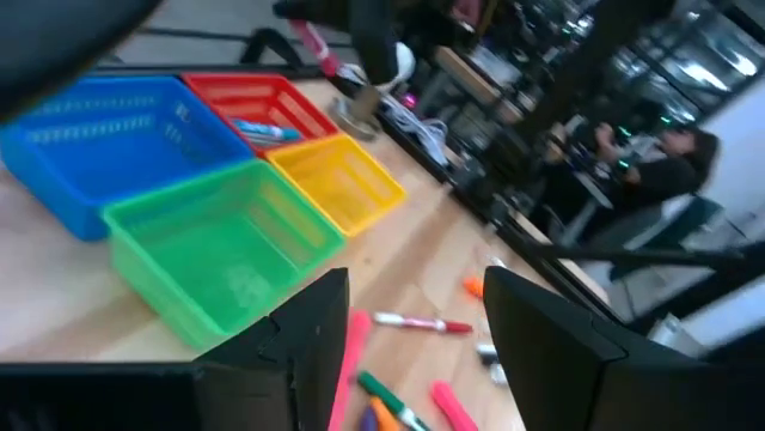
Input: What distance is the red marker @ x=439, y=325 from the camera at?
[A] 16.8 inches
[B] 8.3 inches
Output: [A]
Input: For alignment with the red marker @ x=439, y=325, how should the TCP move across and up or down in its own frame?
[A] left: 1.9 inches / up: 7.8 inches
[B] left: 1.9 inches / down: 7.8 inches
[C] right: 1.9 inches / up: 7.8 inches
[D] right: 1.9 inches / down: 7.8 inches
Output: [D]
